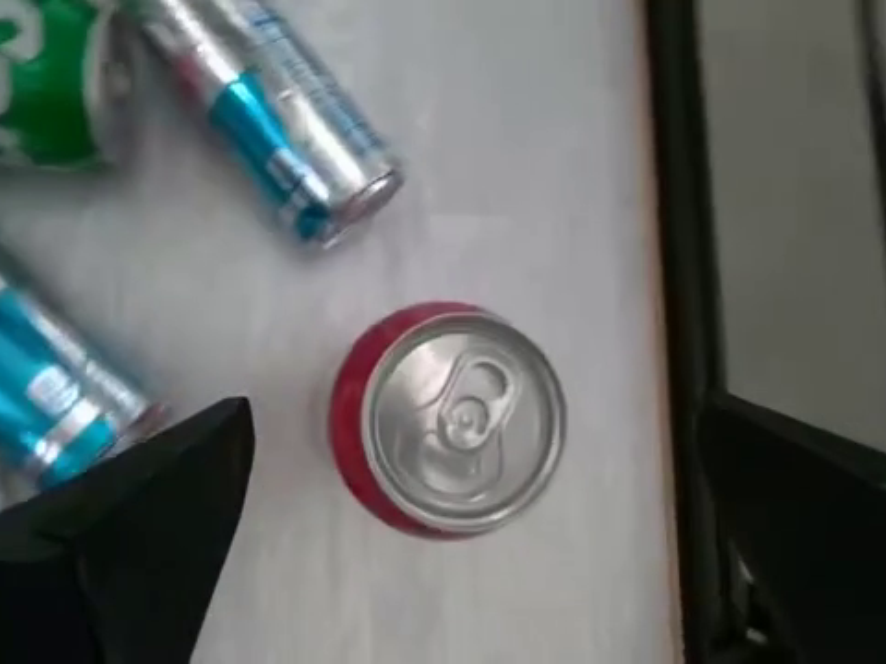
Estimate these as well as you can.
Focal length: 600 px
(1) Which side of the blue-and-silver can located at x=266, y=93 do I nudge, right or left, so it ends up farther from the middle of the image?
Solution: right
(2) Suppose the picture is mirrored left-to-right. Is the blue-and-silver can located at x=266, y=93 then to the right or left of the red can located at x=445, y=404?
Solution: right
